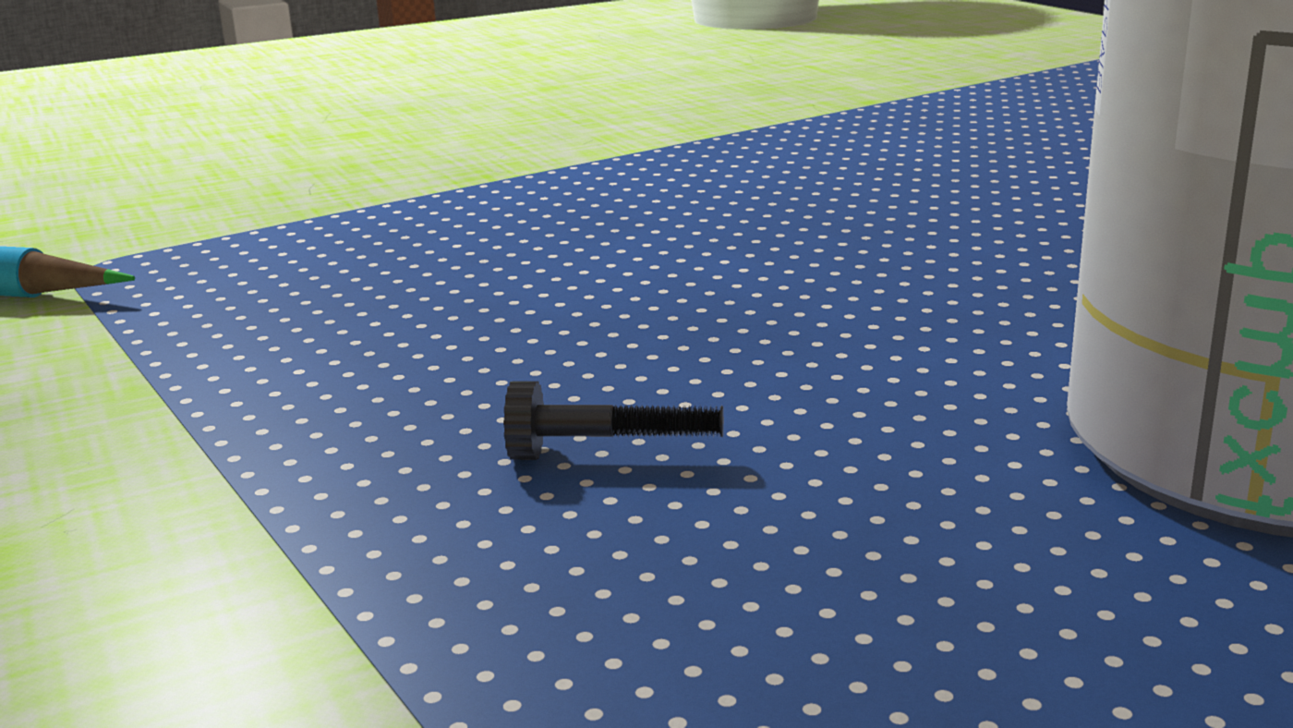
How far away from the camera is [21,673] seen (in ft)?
0.640

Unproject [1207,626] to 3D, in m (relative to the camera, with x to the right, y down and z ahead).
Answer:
(0.080, 0.037, 0.194)

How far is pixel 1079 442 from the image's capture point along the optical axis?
0.811 feet

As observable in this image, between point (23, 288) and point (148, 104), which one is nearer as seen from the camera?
point (23, 288)

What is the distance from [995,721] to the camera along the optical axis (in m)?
0.177

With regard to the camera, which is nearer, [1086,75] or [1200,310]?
[1200,310]

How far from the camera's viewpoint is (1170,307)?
0.211m

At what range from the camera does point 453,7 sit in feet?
11.102

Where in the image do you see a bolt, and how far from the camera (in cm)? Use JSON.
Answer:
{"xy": [593, 420], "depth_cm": 24.4}

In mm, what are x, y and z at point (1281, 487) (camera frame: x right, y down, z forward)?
(97, 19, 208)

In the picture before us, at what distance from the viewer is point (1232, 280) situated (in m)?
0.202

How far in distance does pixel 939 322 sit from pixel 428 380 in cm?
11.3

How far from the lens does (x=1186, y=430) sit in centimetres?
21.4

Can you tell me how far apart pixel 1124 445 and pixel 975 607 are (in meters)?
0.046

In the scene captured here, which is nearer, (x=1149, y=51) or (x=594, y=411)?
(x=1149, y=51)

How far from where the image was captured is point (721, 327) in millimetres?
305

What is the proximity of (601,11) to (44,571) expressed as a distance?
1.826 feet
